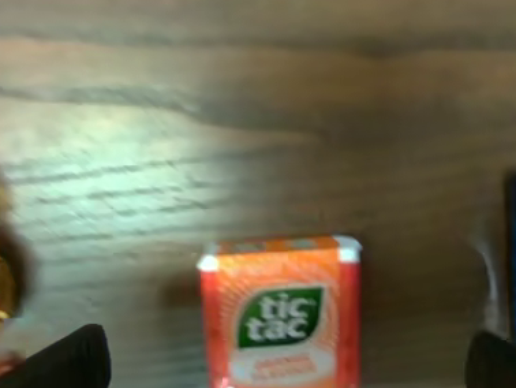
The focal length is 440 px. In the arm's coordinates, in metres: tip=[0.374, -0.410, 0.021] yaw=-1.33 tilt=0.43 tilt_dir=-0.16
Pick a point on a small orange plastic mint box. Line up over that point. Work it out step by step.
Small orange plastic mint box: at (279, 329)
Spot straight below the gripper: (275, 339)
Offset right in the picture ≈ 0.001 m
Offset up in the picture ≈ 0.003 m
Picture right, in the arm's axes = (cos(yaw), sin(yaw)) = (cos(-1.33), sin(-1.33)) = (0.238, -0.971)
Picture up, in the arm's axes = (-sin(yaw), cos(yaw)) = (0.971, 0.238)
Move = offset right × picture right + offset up × picture up = 0.001 × (0.238, -0.971) + 0.003 × (0.971, 0.238) = (0.003, 0.000) m
Goal = tip + move = (0.374, -0.410) + (0.003, 0.000) = (0.377, -0.410) m
Distance to move = √(0.003² + 0.000²) = 0.003 m
Lined up already (within 0.02 m)? 0.003 < 0.02, so yes
